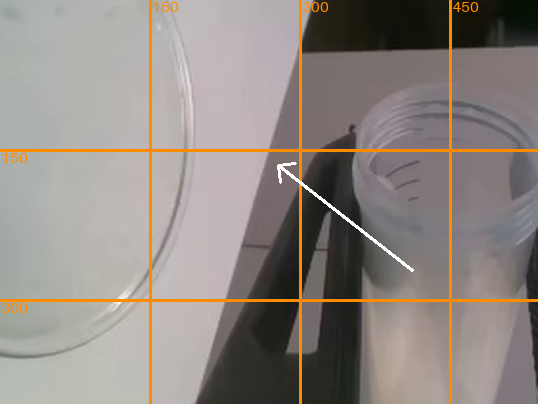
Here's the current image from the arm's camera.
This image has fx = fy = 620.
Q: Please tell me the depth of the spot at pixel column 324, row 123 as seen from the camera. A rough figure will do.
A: approximately 123 centimetres
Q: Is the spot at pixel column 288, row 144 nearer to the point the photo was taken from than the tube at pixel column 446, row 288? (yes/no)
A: no
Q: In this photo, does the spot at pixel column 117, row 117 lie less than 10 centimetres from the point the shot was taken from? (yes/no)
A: no
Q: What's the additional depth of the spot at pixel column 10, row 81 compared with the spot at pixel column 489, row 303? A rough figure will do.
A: approximately 12 centimetres
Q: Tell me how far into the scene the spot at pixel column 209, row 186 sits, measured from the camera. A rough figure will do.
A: approximately 36 centimetres
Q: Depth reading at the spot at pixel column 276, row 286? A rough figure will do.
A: approximately 9 centimetres
